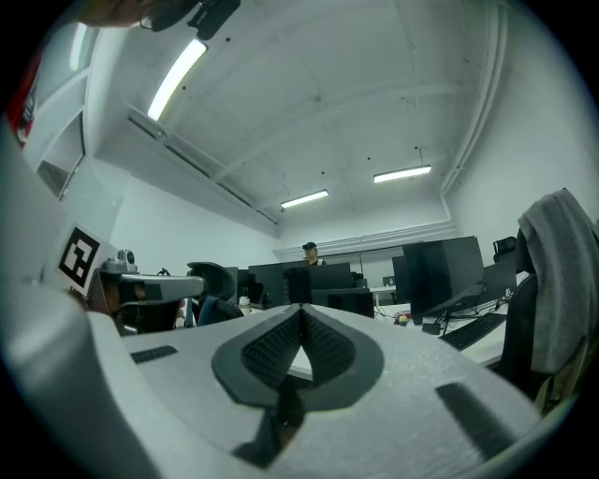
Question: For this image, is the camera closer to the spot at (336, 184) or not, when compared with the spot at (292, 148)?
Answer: No

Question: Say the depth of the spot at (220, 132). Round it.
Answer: About 2.0m

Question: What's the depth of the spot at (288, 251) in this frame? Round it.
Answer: About 4.5m

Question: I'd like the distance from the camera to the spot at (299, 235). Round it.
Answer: About 4.8m

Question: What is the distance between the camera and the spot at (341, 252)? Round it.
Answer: About 4.1m

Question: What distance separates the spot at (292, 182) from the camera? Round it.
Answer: About 3.5m

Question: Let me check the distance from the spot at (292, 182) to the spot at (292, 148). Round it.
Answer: About 1.0m

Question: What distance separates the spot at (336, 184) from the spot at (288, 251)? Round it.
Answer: About 2.5m

